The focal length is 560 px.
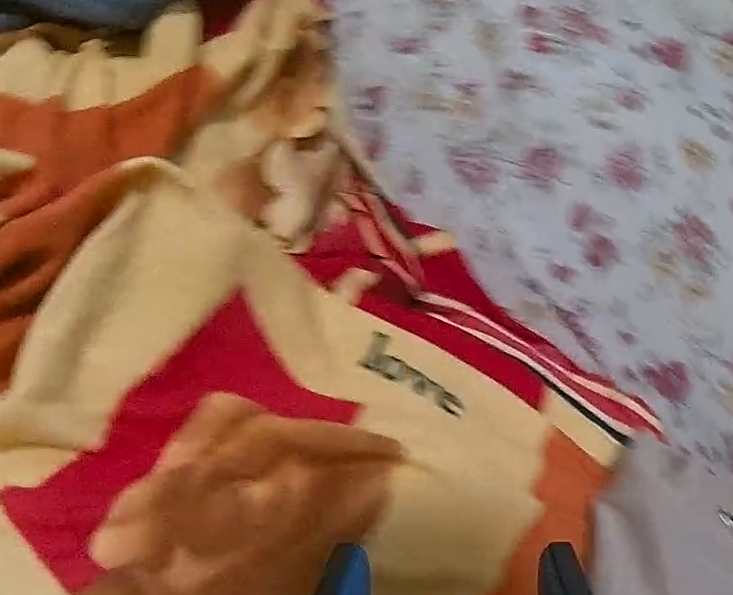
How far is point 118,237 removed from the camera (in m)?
0.21

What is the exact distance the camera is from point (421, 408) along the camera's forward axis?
0.25 meters

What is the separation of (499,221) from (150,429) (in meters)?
0.25

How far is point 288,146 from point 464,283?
14.4 cm

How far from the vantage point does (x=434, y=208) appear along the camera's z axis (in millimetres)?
375

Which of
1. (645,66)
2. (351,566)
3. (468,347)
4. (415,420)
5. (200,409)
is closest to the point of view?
(351,566)

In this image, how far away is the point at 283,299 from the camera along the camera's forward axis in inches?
10.06

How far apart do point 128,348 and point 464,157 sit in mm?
254

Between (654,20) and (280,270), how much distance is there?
12.77 inches

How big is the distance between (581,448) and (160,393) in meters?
0.21

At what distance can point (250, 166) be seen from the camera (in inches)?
12.48

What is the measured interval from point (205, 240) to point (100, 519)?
0.381 ft

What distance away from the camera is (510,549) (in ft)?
0.69

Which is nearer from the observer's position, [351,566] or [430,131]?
[351,566]

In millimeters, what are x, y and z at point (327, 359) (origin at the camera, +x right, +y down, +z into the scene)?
(-19, 29, 262)

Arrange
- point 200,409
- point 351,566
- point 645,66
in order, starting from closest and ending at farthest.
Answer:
point 351,566, point 200,409, point 645,66

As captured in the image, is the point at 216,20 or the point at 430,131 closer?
the point at 216,20

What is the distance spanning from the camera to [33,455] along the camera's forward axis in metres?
0.18

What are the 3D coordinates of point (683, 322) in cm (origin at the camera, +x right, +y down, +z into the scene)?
(19.7, 0.9, 31.0)

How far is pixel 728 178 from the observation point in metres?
0.31

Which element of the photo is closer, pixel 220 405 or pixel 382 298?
pixel 220 405

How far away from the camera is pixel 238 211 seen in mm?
306

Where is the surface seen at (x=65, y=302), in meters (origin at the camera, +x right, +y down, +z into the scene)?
(-0.114, -0.004, 0.189)
